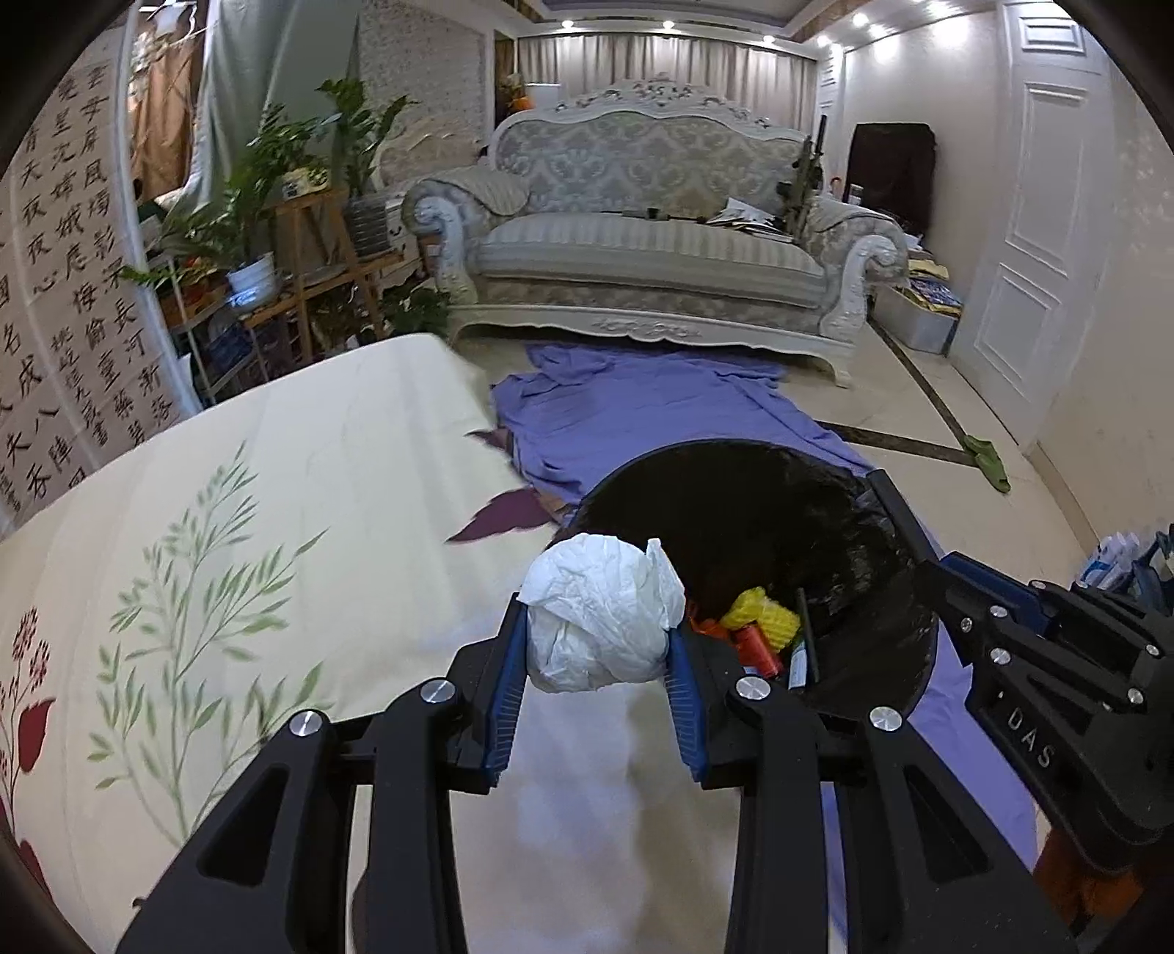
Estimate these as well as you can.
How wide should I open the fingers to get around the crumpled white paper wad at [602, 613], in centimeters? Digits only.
3.8
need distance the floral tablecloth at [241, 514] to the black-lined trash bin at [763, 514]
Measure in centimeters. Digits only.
39.8
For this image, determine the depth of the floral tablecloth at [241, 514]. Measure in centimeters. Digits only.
21.0
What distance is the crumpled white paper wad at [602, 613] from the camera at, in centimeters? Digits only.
9.9
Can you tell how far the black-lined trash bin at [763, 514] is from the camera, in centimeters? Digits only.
37.8
